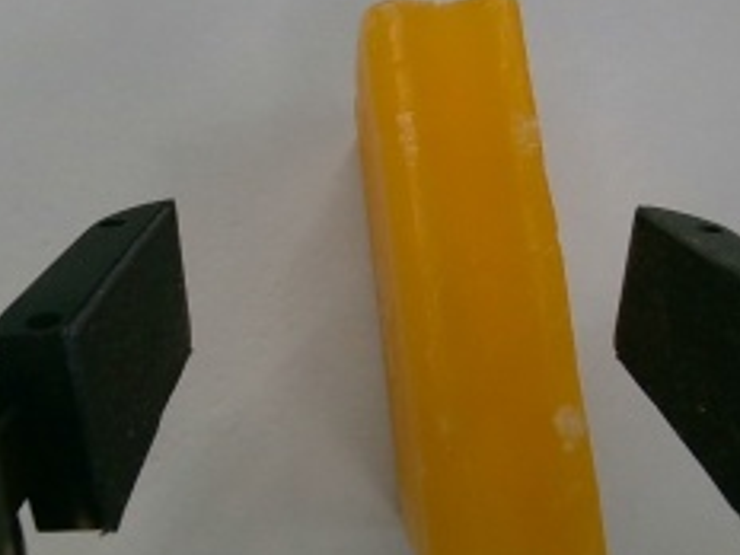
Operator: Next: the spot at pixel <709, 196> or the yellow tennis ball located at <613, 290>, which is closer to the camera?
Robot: I can't spot any yellow tennis ball.
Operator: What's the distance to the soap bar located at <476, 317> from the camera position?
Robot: The soap bar located at <476, 317> is at a depth of 12 cm.
